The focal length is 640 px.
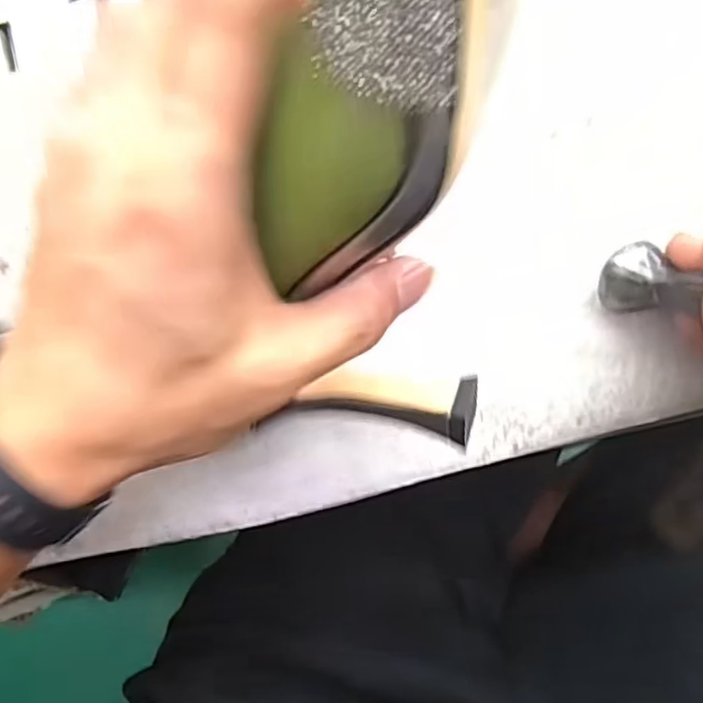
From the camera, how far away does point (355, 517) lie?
41.2cm

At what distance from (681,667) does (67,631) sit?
0.936 metres

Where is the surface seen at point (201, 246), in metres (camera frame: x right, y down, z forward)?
(-0.040, -0.025, 0.159)

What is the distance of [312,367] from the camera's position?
18.4 cm

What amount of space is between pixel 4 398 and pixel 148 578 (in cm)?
101.6

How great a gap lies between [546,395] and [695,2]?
8.02 inches

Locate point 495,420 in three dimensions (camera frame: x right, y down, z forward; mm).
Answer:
(60, 35, 303)

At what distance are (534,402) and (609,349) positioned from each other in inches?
1.58

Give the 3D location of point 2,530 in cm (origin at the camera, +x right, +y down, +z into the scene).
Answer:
(-10.3, 5.3, 16.4)

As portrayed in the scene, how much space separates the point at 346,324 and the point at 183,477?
0.476 feet

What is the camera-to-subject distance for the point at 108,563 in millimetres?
687

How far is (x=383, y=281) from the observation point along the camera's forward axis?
195 millimetres

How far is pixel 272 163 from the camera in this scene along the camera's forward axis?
0.174 meters

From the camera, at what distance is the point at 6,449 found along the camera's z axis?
162mm

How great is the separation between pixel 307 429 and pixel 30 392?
0.494ft

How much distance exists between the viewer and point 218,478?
0.960 ft

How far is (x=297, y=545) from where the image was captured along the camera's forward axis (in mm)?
402

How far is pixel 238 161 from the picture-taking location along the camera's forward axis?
6.46 inches
